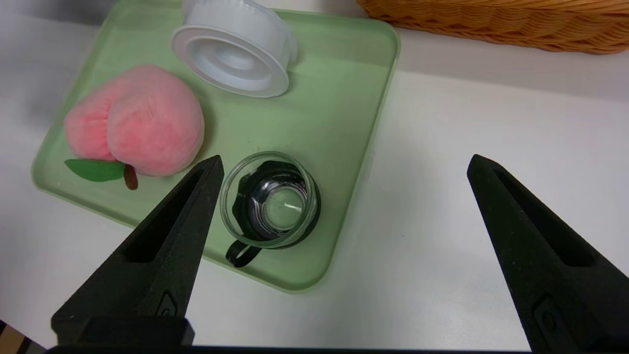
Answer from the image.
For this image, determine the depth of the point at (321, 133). Depth: 0.305 m.
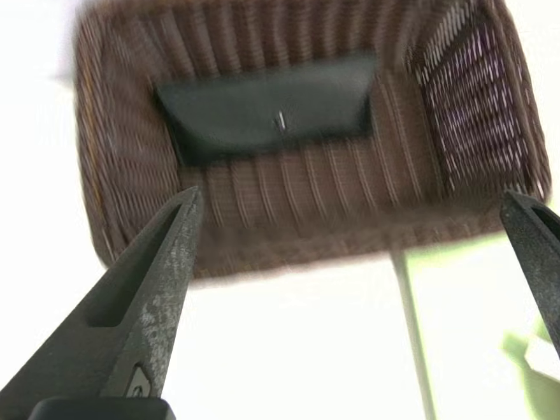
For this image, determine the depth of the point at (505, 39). Depth: 0.275 m.
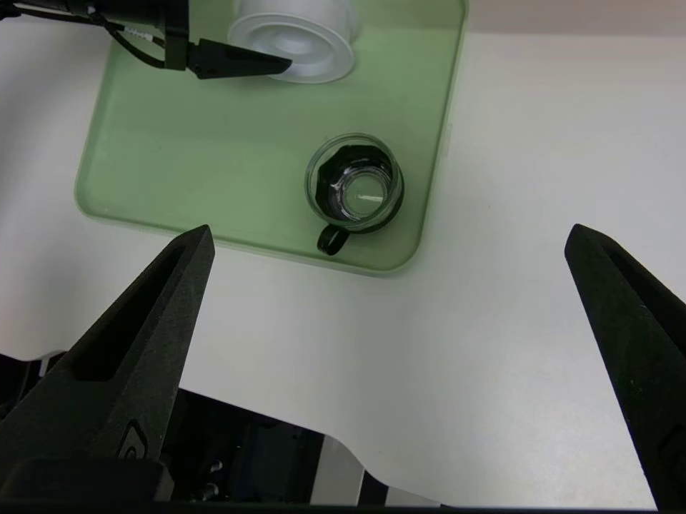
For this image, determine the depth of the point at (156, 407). Depth: 0.092 m.
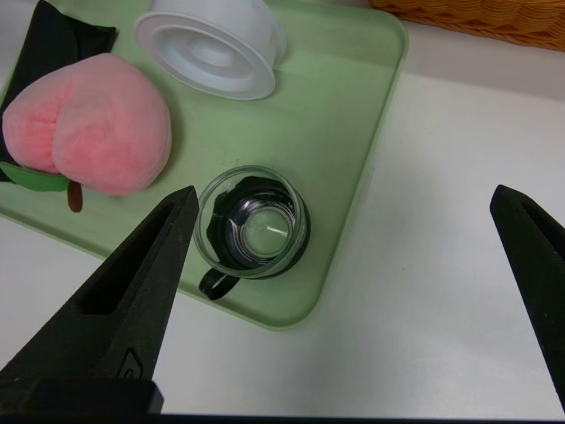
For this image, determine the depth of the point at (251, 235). Depth: 0.305 m.
